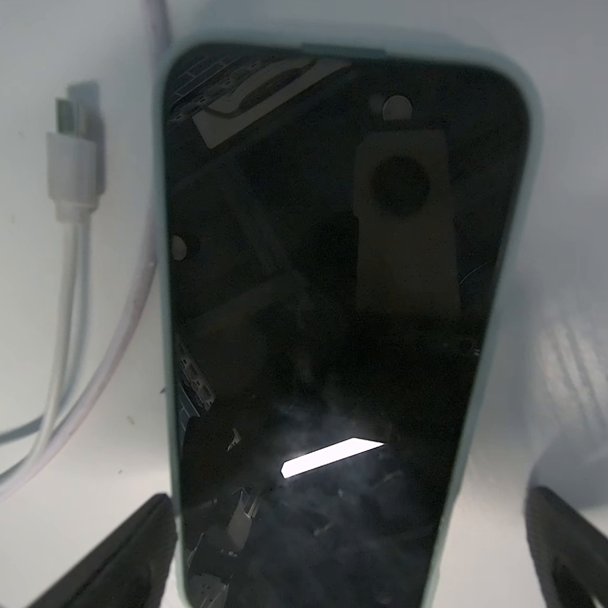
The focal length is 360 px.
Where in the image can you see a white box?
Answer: I can't find the white box in this picture.
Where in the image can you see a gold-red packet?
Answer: I don't see the gold-red packet anywhere in the frame.
